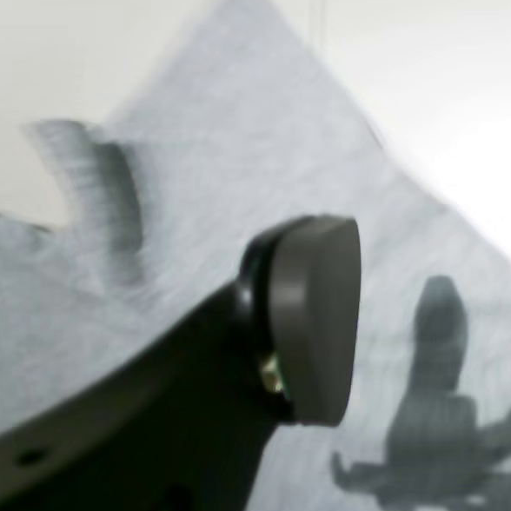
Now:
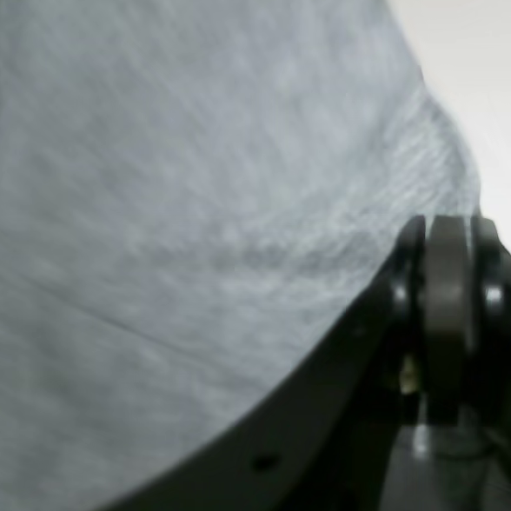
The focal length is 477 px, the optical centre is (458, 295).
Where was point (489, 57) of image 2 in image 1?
[484, 121]
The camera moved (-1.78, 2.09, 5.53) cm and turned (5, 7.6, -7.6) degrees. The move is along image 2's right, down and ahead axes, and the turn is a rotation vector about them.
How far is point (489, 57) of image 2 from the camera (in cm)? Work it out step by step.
Match in image 1: (484, 121)
Lens distortion: small
Corrected for the turn = (484, 121) rotated by (-5, -7.6, 7.6) degrees = (440, 168)
Parallax in y = 168 - 57 = 111 px
Pixels from centre = 168 - 295 = -127 px
Depth = (focal length * move down - pixels from centre * move ahead) / parallax = (477 * 2.09 - (-127) * 5.53) / 111 = (996.93 - (-702.31)) / 111 = 1699.24 / 111 = 15.3 cm
